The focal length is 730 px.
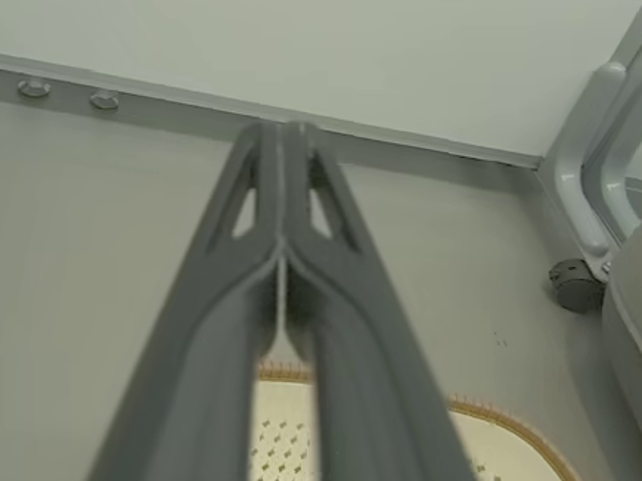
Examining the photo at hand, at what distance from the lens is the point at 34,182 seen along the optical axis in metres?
0.738

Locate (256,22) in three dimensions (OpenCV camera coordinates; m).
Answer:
(-0.068, -0.233, 0.758)

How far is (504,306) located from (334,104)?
0.292 metres

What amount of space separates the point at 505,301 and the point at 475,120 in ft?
0.716

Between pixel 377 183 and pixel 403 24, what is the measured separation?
215mm

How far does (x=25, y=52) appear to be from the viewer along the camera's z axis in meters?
0.748

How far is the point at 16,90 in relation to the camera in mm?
829

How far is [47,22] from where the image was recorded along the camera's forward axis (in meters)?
0.725

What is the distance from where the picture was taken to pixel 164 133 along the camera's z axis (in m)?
0.860

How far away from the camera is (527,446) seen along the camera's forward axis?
0.534 meters

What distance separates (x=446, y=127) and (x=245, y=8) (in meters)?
0.297

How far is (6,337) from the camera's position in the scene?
2.011 ft

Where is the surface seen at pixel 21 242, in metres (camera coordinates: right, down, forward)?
(-0.283, 0.004, 0.680)

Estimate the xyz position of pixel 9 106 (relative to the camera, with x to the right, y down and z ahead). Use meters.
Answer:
(-0.361, -0.152, 0.807)

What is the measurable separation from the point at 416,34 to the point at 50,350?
0.496 meters

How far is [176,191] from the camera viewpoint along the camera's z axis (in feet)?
2.610

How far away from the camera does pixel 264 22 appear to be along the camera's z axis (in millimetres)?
760

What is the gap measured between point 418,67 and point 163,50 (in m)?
0.292
